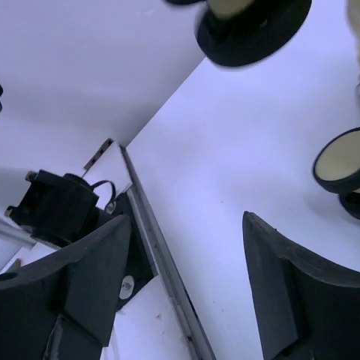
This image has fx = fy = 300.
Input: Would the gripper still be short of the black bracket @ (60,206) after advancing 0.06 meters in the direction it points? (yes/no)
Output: Yes.
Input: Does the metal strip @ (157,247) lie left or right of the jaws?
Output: Left.
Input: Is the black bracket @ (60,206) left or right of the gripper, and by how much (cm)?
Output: Left 15 centimeters.
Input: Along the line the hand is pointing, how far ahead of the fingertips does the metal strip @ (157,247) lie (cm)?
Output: Approximately 10 centimeters.
